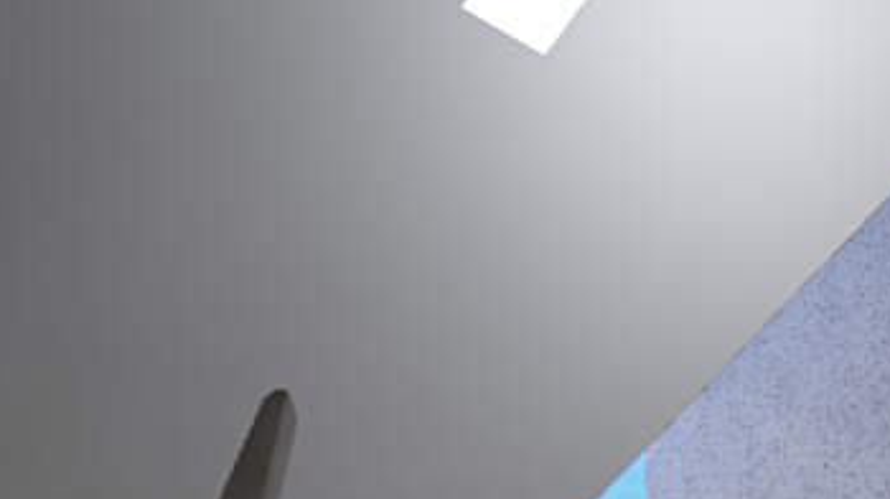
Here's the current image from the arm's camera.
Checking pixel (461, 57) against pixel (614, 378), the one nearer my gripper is pixel (461, 57).
